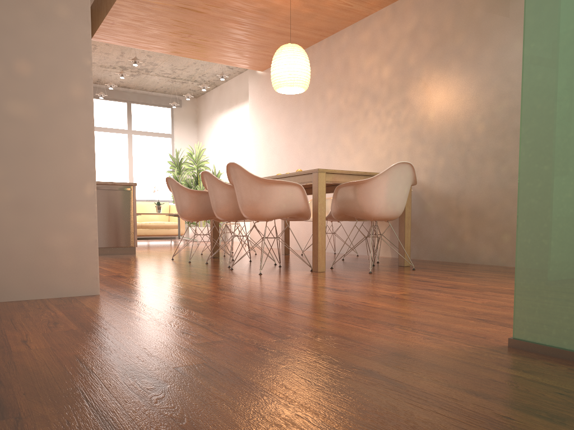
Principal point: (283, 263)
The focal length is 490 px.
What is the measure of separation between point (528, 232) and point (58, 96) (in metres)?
2.29

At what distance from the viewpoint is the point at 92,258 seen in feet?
8.76

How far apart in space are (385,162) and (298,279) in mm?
2761

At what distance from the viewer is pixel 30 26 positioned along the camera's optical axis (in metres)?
2.44

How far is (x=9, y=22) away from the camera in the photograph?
239cm

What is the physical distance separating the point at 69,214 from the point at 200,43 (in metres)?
4.84

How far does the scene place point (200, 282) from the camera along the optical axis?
3259 mm

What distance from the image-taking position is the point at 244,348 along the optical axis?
1535 millimetres

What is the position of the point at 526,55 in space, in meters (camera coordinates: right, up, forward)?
(0.72, 0.62, 1.47)

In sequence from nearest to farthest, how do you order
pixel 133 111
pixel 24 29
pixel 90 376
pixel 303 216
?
pixel 90 376, pixel 24 29, pixel 303 216, pixel 133 111

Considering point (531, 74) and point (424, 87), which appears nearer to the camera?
point (531, 74)

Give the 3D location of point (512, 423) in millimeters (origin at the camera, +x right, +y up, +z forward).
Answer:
(442, -311, 957)

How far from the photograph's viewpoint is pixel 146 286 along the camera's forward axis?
3.03 metres

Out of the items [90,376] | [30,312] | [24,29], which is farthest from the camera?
[24,29]

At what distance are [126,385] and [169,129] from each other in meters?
11.2

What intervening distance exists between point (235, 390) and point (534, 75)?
1.24 m

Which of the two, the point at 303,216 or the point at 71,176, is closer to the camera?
the point at 71,176

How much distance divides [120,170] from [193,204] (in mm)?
6880

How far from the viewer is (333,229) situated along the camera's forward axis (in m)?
6.49

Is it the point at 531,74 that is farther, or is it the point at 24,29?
the point at 24,29

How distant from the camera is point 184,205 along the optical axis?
16.4ft

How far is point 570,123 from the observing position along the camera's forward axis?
4.49 ft

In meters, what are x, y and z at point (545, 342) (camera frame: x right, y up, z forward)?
(0.77, -0.23, 1.46)
